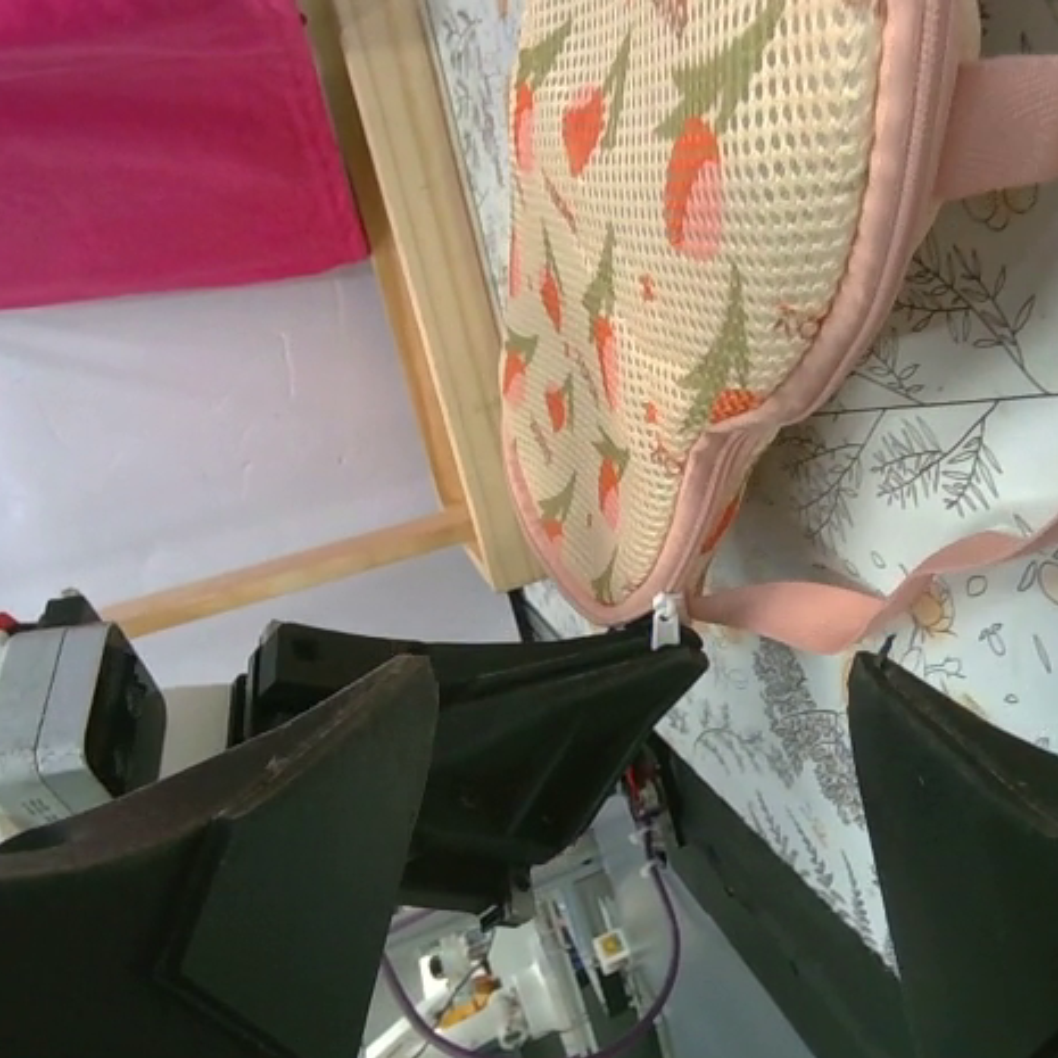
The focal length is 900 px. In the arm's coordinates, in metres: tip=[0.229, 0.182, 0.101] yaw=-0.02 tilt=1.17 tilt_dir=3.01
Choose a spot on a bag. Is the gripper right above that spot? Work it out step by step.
Bag: pixel (736, 169)
Spot straight below the gripper: (1032, 541)
Error right in the image ≈ -0.048 m
Error up in the image ≈ 0.060 m
Image right, in the arm's axes = (cos(yaw), sin(yaw)) = (cos(-0.02), sin(-0.02)) = (1.000, -0.020)
Image up, in the arm's axes = (-sin(yaw), cos(yaw)) = (0.020, 1.000)
Move = error right × image right + error up × image up = -0.048 × (1.000, -0.020) + 0.060 × (0.020, 1.000) = (-0.047, 0.061) m
Target = tip + move = (0.229, 0.182) + (-0.047, 0.061) = (0.182, 0.243) m
Length of the move = √((-0.047)² + 0.061²) = 0.077 m
Lined up (within 0.02 m)? 0.077 ≥ 0.02, so no
